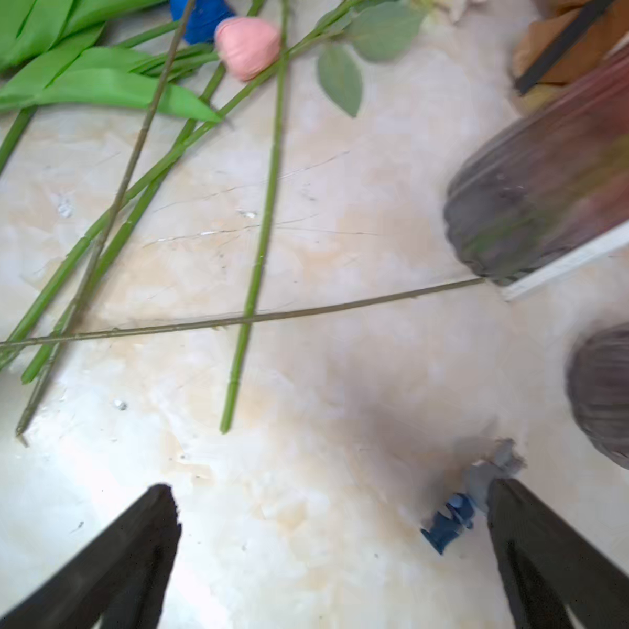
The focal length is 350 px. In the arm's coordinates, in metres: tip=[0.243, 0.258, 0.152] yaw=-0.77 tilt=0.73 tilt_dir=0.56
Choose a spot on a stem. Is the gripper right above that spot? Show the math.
Stem: pixel (283, 57)
Spot straight below the gripper: (286, 445)
Offset right in the picture: about -0.015 m
Offset up in the picture: about 0.264 m
Picture right, in the arm's axes = (cos(yaw), sin(yaw)) = (cos(-0.77), sin(-0.77)) = (0.718, -0.696)
Picture up, in the arm's axes = (-sin(yaw), cos(yaw)) = (0.696, 0.718)
Move = offset right * picture right + offset up * picture up = -0.015 * (0.718, -0.696) + 0.264 * (0.696, 0.718) = (0.173, 0.200) m
New position = tip + move = (0.243, 0.258) + (0.173, 0.200) = (0.416, 0.458) m
Length of the move = sqrt(0.173^2 + 0.200^2) = 0.264 m
Lined up (within 0.02 m)? 0.264 >= 0.02, so no
